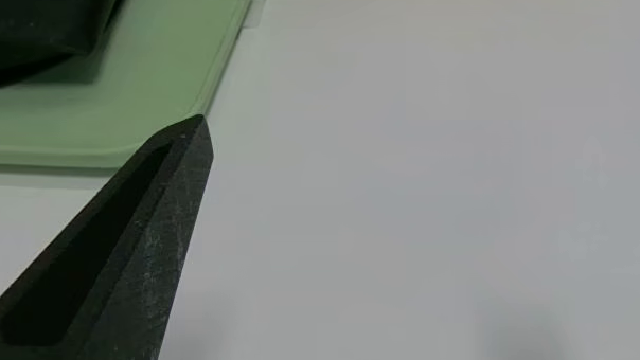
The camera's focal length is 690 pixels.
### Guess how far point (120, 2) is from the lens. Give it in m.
0.362 m.

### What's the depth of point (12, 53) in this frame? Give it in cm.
28.8 cm.

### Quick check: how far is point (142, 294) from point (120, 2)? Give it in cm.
29.9 cm.

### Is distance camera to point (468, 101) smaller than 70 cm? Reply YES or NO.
YES.

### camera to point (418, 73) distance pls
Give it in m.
0.308 m.

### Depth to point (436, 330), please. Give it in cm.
21.3 cm.

